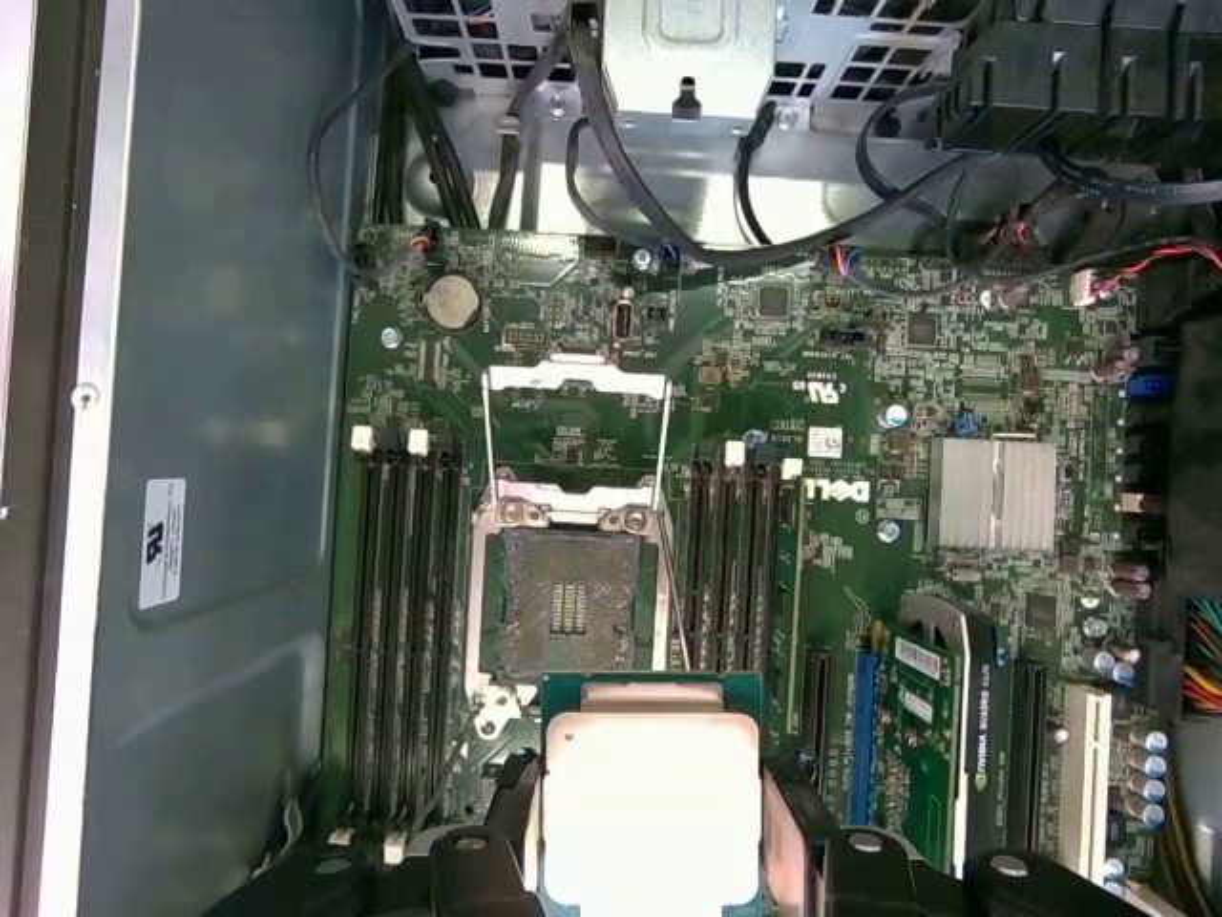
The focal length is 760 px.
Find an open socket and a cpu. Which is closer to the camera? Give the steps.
Open socket: pixel (571, 602), depth ≈ 28.7 cm
Cpu: pixel (650, 791), depth ≈ 14.8 cm
Compare the depths: 14.8 < 28.7
Answer: cpu
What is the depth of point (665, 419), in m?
0.247
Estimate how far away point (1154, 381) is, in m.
0.282
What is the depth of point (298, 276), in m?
0.245
